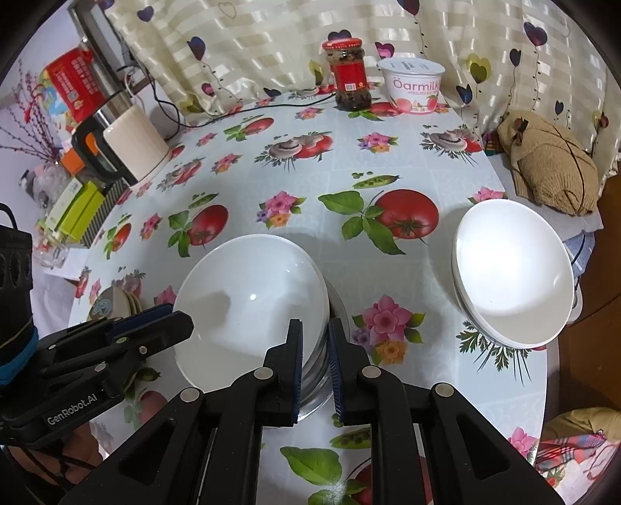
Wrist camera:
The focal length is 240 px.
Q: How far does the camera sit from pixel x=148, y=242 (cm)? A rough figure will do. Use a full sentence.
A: Judging by eye, pixel x=148, y=242 is 32 cm from the camera.
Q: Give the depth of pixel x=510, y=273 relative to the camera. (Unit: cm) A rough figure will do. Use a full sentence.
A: The camera is separated from pixel x=510, y=273 by 15 cm.
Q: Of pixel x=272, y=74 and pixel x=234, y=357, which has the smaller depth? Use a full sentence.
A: Of pixel x=272, y=74 and pixel x=234, y=357, the shallower in depth is pixel x=234, y=357.
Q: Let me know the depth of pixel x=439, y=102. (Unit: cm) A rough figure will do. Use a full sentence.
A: The scene depth at pixel x=439, y=102 is 33 cm.
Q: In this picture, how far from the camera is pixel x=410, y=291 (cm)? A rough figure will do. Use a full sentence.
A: Pixel x=410, y=291 sits 19 cm from the camera.
